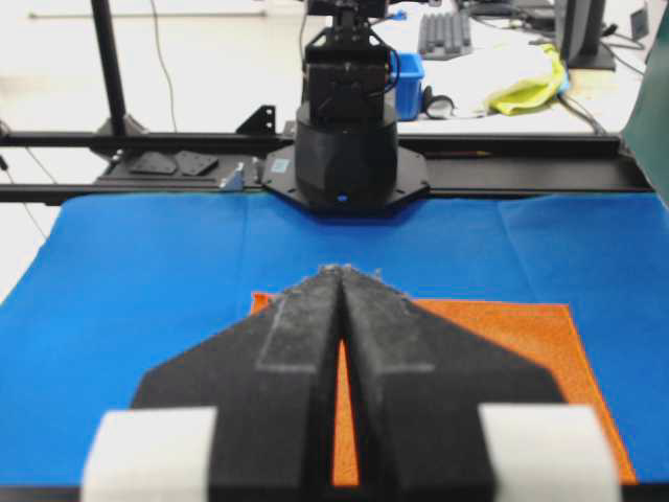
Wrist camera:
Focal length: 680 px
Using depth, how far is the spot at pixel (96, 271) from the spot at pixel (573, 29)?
~45.7 in.
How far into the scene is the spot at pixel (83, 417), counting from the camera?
~20.0 in.
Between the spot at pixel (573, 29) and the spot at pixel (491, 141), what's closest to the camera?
The spot at pixel (491, 141).
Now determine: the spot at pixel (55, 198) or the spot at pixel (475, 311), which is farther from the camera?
The spot at pixel (55, 198).
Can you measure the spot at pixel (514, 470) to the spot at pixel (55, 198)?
~32.8 in.
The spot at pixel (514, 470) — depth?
~3.1 in.
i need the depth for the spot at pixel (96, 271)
~26.7 in.
